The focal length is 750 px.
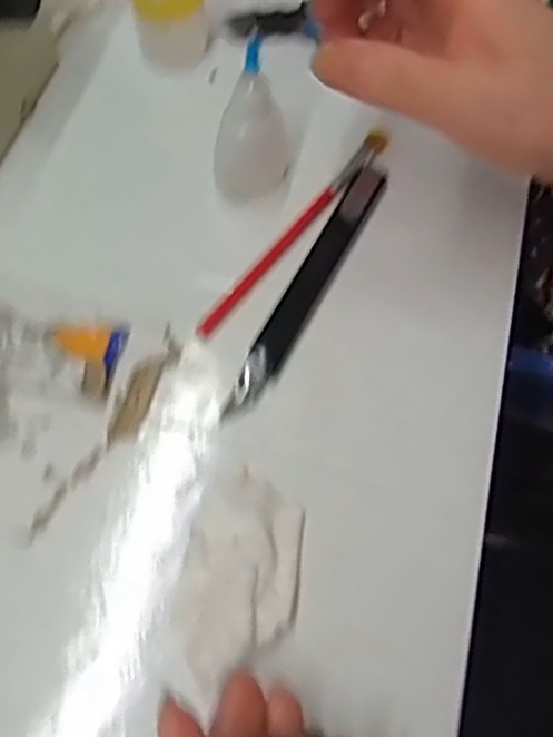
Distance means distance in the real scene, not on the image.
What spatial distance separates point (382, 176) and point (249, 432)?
0.15 m

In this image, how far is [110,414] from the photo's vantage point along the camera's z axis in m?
0.31

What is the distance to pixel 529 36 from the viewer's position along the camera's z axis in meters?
0.27

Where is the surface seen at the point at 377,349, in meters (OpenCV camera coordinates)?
(0.044, -0.009, 0.338)

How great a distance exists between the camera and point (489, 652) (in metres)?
0.40

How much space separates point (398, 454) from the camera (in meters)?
0.32

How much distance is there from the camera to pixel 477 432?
32.4cm

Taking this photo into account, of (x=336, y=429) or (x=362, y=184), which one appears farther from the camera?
(x=362, y=184)

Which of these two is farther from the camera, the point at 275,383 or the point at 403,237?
the point at 403,237

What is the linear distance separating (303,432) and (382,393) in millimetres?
39

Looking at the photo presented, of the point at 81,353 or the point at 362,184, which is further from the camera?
the point at 362,184

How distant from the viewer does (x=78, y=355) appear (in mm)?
312

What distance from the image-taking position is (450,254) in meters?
0.36

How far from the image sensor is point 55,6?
40.8cm

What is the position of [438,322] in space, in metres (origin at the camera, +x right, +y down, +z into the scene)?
(0.073, -0.022, 0.346)

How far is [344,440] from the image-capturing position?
1.048ft

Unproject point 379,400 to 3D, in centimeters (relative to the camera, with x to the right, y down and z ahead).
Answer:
(4.3, 1.3, 32.6)

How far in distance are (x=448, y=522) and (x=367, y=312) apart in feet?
0.32

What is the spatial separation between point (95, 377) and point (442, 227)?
7.05 inches

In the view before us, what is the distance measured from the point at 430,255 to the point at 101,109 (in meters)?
0.20
